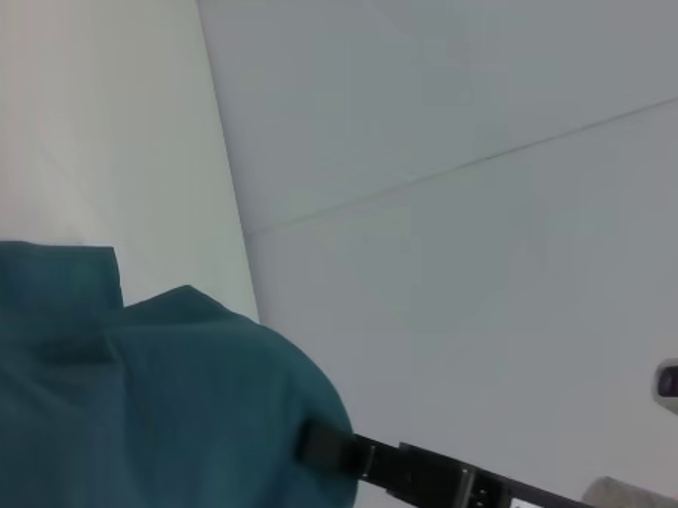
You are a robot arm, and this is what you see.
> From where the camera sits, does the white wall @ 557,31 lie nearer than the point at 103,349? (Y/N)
N
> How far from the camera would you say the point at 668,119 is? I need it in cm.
That's 92.2 centimetres.
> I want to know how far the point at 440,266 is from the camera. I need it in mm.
The camera is 925 millimetres from the point at 440,266.
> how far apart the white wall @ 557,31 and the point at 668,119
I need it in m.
They're about 0.154 metres apart.
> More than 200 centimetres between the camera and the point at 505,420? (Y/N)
N
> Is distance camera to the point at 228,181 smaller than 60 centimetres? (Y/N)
N
